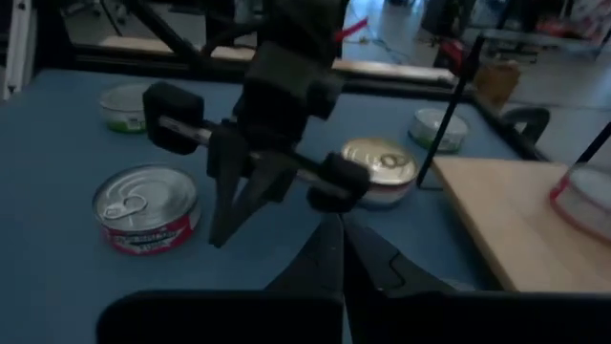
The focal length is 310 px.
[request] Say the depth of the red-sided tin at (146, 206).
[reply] Close to 26.2 cm.
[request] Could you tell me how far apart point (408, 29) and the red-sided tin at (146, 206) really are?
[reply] It's about 450.5 cm.
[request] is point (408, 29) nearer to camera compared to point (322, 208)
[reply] no
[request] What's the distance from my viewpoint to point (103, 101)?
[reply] Roughly 37.3 cm from the viewpoint.
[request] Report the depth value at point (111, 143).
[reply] About 36.6 cm from the camera.
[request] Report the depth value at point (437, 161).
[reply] Around 34.9 cm.
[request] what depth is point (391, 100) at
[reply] Its depth is about 55.9 cm.
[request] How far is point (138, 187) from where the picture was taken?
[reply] Its depth is about 27.5 cm.
